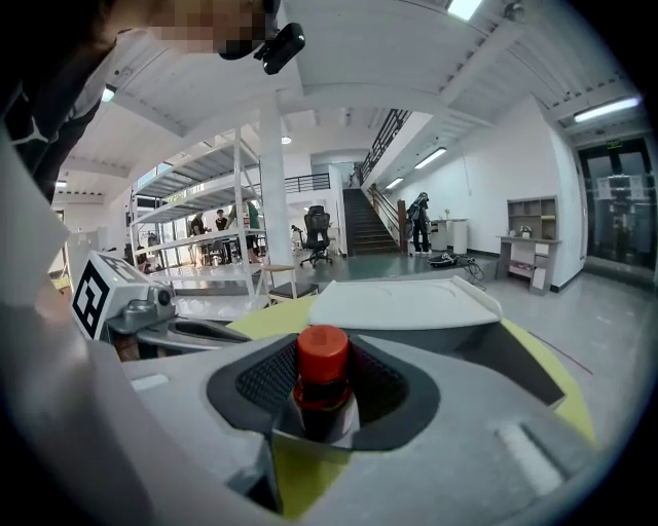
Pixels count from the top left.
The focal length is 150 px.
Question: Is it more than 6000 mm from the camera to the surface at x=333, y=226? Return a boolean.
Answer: False

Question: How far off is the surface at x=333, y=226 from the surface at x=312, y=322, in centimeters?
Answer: Approx. 427.9 cm.

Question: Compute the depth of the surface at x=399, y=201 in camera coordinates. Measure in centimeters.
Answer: Approx. 339.8 cm.

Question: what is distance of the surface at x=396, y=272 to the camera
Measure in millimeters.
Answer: Approx. 2049 mm.

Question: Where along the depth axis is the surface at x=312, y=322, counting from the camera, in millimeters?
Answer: Approx. 181 mm.

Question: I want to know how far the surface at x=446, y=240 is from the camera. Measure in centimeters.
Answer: Approx. 322.0 cm.

